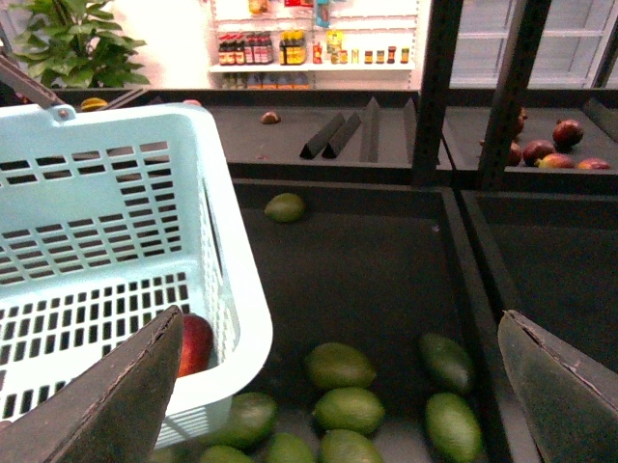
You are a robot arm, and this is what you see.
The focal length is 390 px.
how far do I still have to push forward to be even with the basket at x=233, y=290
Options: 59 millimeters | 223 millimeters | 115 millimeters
115 millimeters

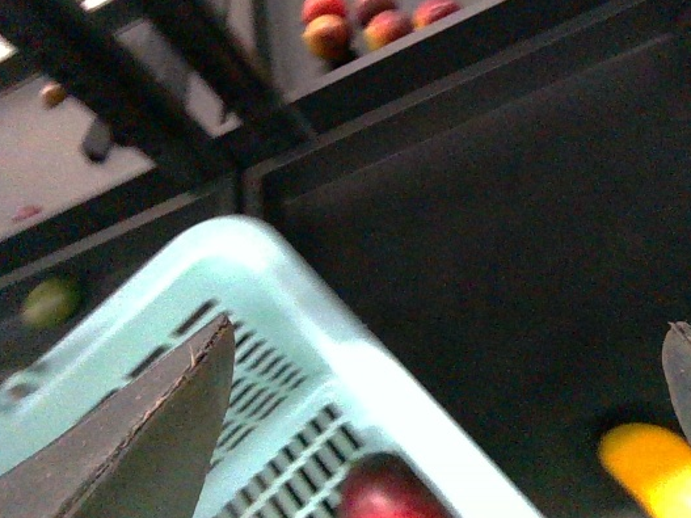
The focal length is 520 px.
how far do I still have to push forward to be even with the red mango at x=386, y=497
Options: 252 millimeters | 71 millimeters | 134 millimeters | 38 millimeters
134 millimeters

